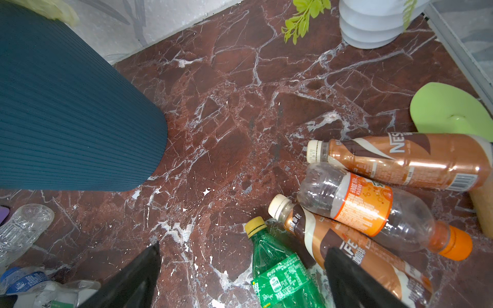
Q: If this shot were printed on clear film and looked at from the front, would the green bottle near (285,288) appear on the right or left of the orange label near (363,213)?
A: left
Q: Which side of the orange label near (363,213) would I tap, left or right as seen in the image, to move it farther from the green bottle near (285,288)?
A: left
